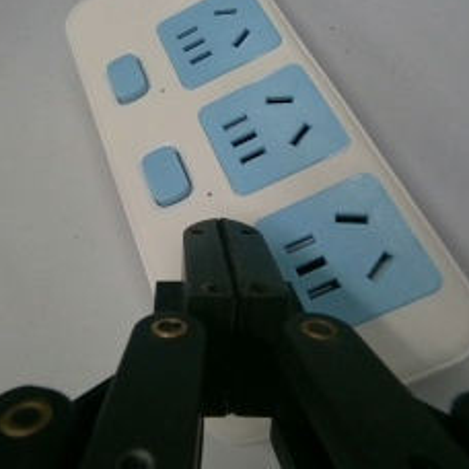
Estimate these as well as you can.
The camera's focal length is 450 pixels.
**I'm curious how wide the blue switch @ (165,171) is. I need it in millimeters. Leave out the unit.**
11

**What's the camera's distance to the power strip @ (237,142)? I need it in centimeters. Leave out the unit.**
13.1

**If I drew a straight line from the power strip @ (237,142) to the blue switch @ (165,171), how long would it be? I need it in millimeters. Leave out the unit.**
23

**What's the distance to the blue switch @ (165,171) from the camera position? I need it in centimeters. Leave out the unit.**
13.2

